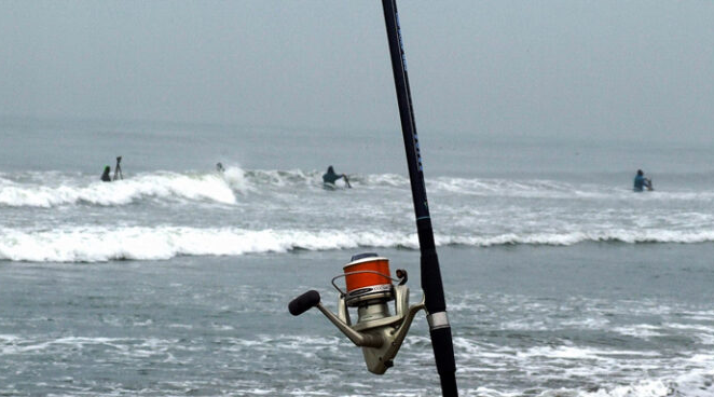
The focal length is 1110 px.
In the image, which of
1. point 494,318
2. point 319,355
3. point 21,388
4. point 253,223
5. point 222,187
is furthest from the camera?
point 222,187

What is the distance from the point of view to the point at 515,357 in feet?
32.9

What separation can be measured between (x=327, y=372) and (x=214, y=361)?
103 cm

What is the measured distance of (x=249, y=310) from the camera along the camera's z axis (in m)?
12.2

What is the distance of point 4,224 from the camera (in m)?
19.5

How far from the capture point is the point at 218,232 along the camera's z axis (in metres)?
19.8

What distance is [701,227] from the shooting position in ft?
83.5

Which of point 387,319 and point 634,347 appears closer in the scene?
point 387,319

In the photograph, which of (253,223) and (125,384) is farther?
(253,223)

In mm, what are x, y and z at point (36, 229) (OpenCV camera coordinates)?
(-5444, 521, 18927)

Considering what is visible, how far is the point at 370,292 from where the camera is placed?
4215 millimetres

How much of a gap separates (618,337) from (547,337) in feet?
2.45

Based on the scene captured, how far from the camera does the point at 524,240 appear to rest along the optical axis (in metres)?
21.7

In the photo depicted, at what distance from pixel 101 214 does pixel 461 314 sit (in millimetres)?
12452

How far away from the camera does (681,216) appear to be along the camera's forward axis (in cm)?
2861

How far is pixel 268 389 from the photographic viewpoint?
8622 mm

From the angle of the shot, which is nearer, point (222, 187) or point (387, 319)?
point (387, 319)

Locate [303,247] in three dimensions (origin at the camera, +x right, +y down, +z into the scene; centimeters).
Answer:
(-93, 86, 1943)

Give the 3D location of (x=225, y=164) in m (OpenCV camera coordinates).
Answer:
(-5.00, -1.30, 42.42)

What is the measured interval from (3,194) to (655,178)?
37.2 metres

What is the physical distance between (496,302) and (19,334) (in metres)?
5.59

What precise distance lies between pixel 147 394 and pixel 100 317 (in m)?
3.26

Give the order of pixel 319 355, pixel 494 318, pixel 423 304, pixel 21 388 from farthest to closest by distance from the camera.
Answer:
pixel 494 318 → pixel 319 355 → pixel 21 388 → pixel 423 304
